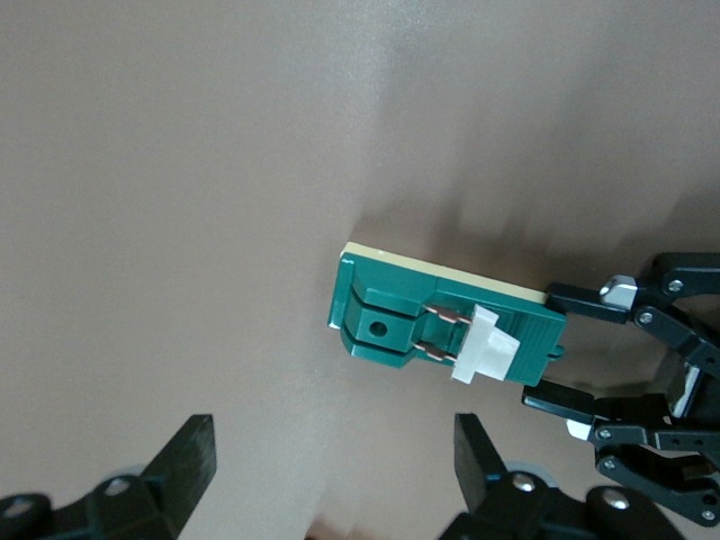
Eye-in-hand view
depth reading for the surface at 297,404: 12 inches
distance camera to the surface at 371,44: 8 inches
range to the surface at 260,443: 13 inches
the surface at 297,404 ↔ the surface at 260,443 distance: 2 inches
